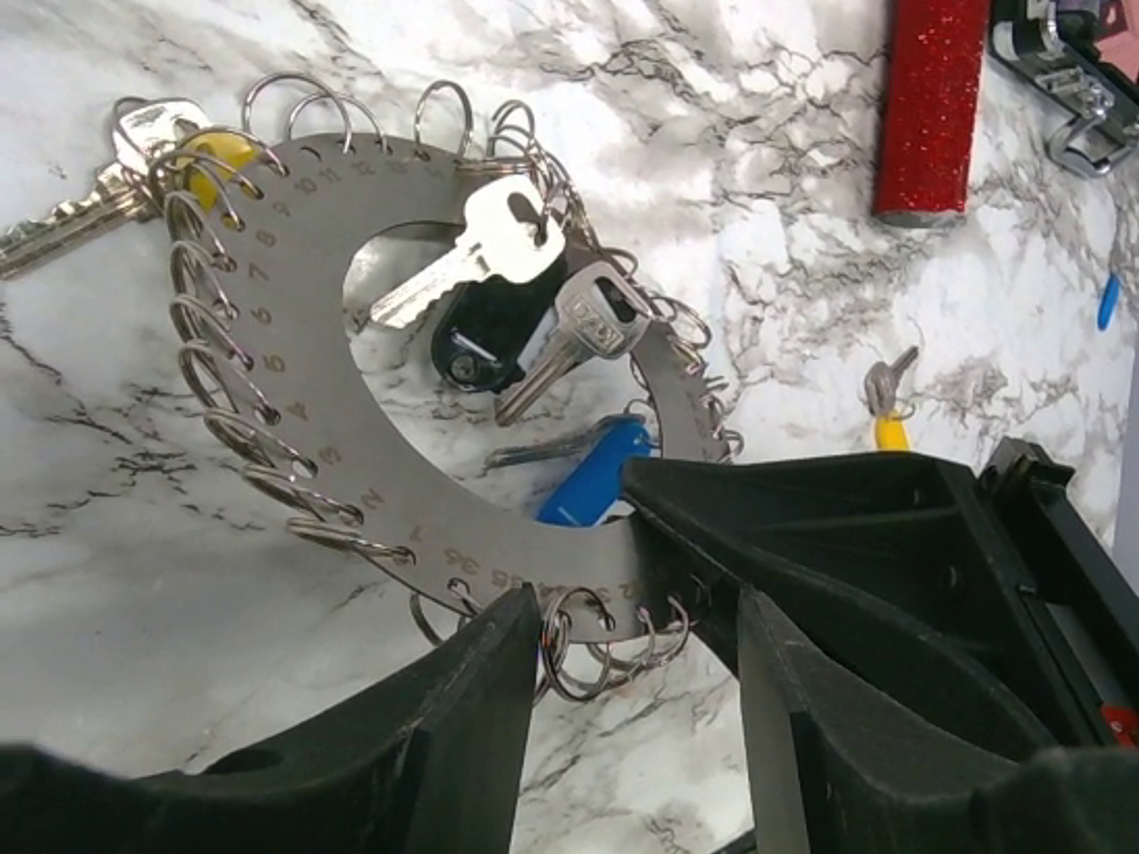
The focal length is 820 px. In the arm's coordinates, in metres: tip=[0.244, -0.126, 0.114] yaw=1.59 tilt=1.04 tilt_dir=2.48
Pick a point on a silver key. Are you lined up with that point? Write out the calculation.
Silver key: pixel (474, 233)
Spot straight below the gripper: (554, 590)
Offset right in the picture ≈ 0.019 m (measured in the arm's xy plane; from this camera angle, the point appears left of the landing spot)
Offset up in the picture ≈ 0.080 m
Picture right, in the arm's axes = (cos(yaw), sin(yaw)) = (cos(1.59), sin(1.59)) = (-0.019, 1.000)
Picture up, in the arm's axes = (-sin(yaw), cos(yaw)) = (-1.000, -0.019)
Move = offset right × picture right + offset up × picture up = 0.019 × (-0.019, 1.000) + 0.080 × (-1.000, -0.019) = (-0.080, 0.017) m
New position = tip + move = (0.244, -0.126) + (-0.080, 0.017) = (0.164, -0.109) m
Length of the move = √((-0.080)² + 0.017²) = 0.082 m
Lined up (within 0.02 m)? 0.082 ≥ 0.02, so no
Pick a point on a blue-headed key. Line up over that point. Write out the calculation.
Blue-headed key: pixel (599, 470)
Spot straight below the gripper: (554, 590)
Offset right in the picture ≈ 0.066 m
Offset up in the picture ≈ 0.017 m
Picture right, in the arm's axes = (cos(yaw), sin(yaw)) = (cos(1.59), sin(1.59)) = (-0.019, 1.000)
Picture up, in the arm's axes = (-sin(yaw), cos(yaw)) = (-1.000, -0.019)
Move = offset right × picture right + offset up × picture up = 0.066 × (-0.019, 1.000) + 0.017 × (-1.000, -0.019) = (-0.018, 0.066) m
New position = tip + move = (0.244, -0.126) + (-0.018, 0.066) = (0.226, -0.060) m
Length of the move = √((-0.018)² + 0.066²) = 0.068 m
Lined up before moving (within 0.02 m)? 0.068 ≥ 0.02, so no
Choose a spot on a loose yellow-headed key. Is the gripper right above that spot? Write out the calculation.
Loose yellow-headed key: pixel (892, 424)
Spot straight below the gripper: (554, 590)
Offset right in the picture ≈ 0.281 m
Offset up in the picture ≈ 0.024 m
Picture right, in the arm's axes = (cos(yaw), sin(yaw)) = (cos(1.59), sin(1.59)) = (-0.019, 1.000)
Picture up, in the arm's axes = (-sin(yaw), cos(yaw)) = (-1.000, -0.019)
Move = offset right × picture right + offset up × picture up = 0.281 × (-0.019, 1.000) + 0.024 × (-1.000, -0.019) = (-0.029, 0.281) m
New position = tip + move = (0.244, -0.126) + (-0.029, 0.281) = (0.215, 0.155) m
Length of the move = √((-0.029)² + 0.281²) = 0.282 m
Lined up (within 0.02 m)? 0.282 ≥ 0.02, so no
